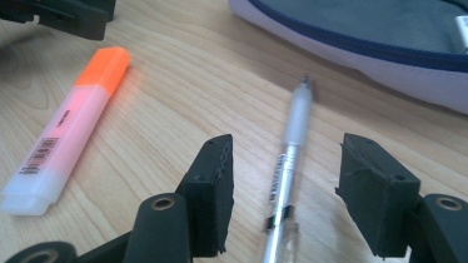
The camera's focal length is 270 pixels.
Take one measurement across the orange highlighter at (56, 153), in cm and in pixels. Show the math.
True size ≈ 12.0 cm
Edges: (16, 214), (126, 51)
Apparent size = √((126 − 16)² + (214 − 51)²) = 197 px
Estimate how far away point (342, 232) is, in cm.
11.3
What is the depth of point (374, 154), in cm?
8.3
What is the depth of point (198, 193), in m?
0.070
